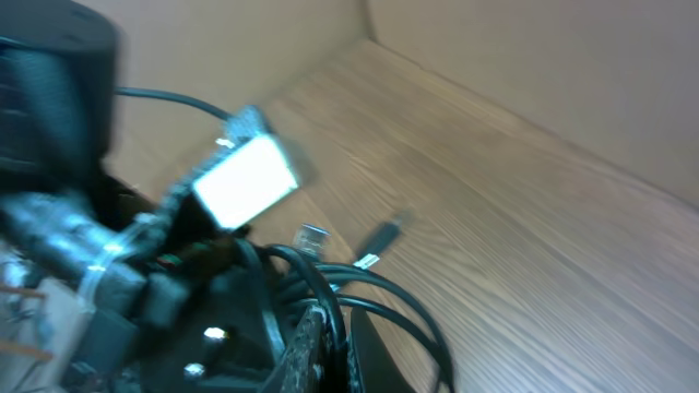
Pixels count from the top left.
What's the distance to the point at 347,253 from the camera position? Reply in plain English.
Roughly 56.8 cm.

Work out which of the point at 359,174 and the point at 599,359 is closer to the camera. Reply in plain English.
It's the point at 599,359.

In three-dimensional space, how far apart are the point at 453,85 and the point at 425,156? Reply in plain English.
Estimated: 19.5 cm.

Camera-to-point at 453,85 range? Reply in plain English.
The camera is 72.6 cm from the point at 453,85.

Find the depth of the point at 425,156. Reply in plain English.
I'd estimate 63.8 cm.

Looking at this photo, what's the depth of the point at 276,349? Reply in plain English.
15.0 cm, roughly.

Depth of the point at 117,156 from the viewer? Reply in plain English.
The camera is 79.3 cm from the point at 117,156.

